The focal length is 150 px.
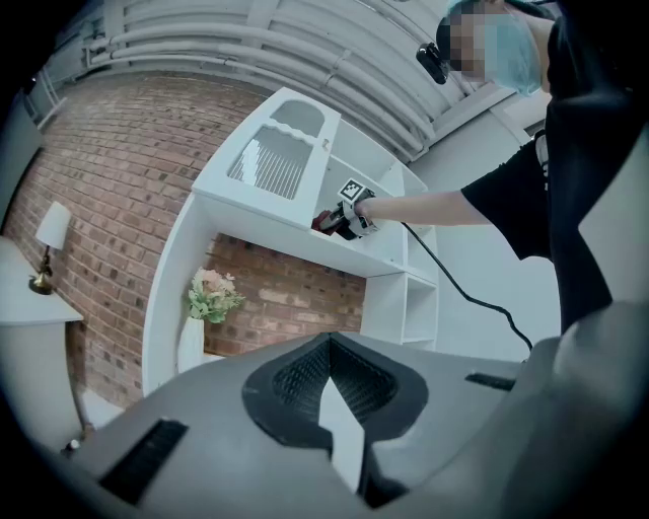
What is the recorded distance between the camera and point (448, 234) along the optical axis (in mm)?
986

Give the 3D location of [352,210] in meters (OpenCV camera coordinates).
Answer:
(0.070, -0.127, 0.402)

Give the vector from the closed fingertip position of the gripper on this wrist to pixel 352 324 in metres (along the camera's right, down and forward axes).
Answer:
(0.126, 0.300, 0.645)

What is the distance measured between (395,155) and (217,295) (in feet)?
6.308

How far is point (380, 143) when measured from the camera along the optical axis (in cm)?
127.5

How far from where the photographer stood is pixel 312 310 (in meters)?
0.676

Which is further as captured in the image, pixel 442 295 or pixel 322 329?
pixel 442 295

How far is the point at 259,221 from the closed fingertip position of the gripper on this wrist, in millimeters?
355

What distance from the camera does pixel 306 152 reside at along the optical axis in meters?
0.434

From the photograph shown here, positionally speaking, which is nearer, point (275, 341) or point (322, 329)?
point (275, 341)

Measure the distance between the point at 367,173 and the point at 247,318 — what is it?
3.294 ft

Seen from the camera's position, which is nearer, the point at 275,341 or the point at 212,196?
the point at 212,196

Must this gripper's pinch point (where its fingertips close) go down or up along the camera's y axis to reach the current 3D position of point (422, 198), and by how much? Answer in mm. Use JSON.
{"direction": "up", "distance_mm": 194}

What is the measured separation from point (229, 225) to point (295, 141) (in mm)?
346

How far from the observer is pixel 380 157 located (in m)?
0.751

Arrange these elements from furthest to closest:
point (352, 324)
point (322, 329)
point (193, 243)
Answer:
point (352, 324)
point (322, 329)
point (193, 243)

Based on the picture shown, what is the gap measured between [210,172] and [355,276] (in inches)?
29.71

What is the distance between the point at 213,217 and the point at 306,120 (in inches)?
19.36

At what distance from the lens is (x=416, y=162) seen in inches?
56.33

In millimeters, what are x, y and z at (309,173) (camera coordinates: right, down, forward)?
(-49, -243, 413)

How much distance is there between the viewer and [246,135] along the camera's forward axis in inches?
13.59

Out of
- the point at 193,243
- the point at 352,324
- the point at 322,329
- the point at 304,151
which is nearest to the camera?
the point at 193,243

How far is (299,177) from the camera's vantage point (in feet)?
1.312

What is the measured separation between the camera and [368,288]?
2.350 ft

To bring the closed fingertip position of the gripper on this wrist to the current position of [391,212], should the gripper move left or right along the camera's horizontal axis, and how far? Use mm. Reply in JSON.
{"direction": "right", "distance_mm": 159}

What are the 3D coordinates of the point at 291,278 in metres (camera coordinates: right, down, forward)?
(-0.154, 0.092, 0.660)

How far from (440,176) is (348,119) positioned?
3.254 ft
